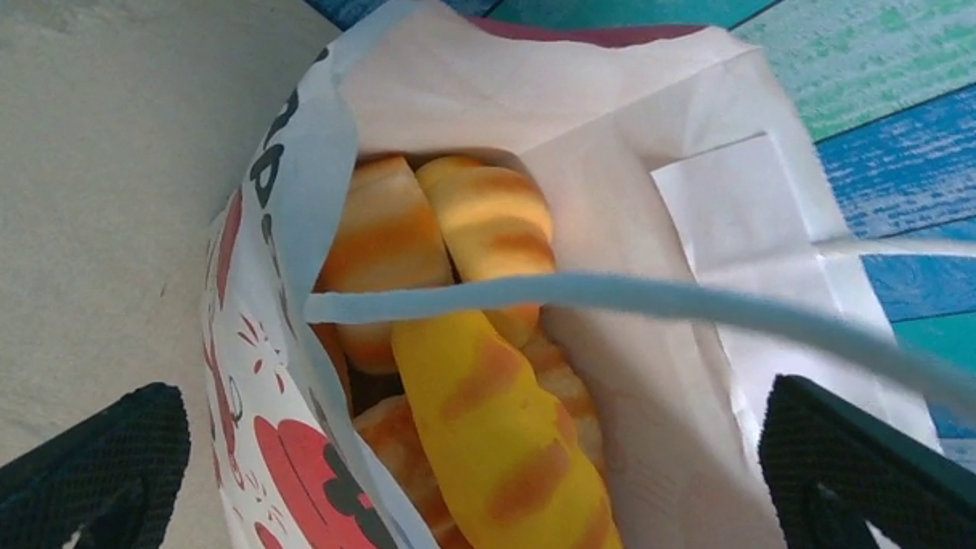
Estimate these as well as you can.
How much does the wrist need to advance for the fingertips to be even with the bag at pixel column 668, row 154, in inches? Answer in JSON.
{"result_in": 4.9}

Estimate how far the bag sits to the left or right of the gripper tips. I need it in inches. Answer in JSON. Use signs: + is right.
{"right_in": 2.6}

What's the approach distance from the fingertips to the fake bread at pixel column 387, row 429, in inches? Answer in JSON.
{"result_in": 3.4}

